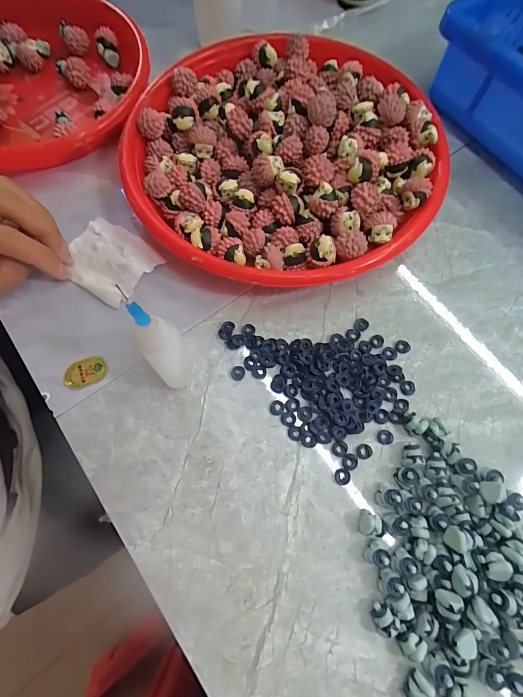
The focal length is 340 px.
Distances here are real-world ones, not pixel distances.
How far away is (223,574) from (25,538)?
0.270 metres

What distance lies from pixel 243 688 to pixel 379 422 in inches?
6.09

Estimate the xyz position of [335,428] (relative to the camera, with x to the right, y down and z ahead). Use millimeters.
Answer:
(45, 49, 205)

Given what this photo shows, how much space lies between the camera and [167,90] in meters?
0.273

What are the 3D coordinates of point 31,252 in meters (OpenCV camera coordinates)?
(-0.147, -0.062, 0.215)

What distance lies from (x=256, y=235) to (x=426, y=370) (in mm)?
143

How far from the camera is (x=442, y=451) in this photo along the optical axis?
0.646 ft

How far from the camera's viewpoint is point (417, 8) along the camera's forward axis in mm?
353

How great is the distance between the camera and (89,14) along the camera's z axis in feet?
0.986

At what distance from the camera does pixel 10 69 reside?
299 millimetres

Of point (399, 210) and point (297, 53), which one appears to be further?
point (297, 53)

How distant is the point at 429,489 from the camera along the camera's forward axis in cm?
18.6

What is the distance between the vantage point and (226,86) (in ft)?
0.914

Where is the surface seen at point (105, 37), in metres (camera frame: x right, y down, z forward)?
(-0.137, -0.272, 0.295)

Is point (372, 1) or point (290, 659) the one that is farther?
point (372, 1)

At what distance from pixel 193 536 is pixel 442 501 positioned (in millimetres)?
141

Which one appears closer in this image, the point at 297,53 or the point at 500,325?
the point at 500,325

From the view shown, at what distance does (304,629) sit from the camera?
0.176 m

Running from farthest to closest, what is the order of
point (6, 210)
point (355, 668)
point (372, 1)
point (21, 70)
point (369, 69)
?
point (372, 1) → point (21, 70) → point (369, 69) → point (6, 210) → point (355, 668)

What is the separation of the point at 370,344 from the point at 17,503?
367 millimetres

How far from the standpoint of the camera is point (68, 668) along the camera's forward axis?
2.859 feet

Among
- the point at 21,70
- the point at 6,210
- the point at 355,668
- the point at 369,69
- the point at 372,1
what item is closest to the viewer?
the point at 355,668

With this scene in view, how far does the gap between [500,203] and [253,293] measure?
0.208m
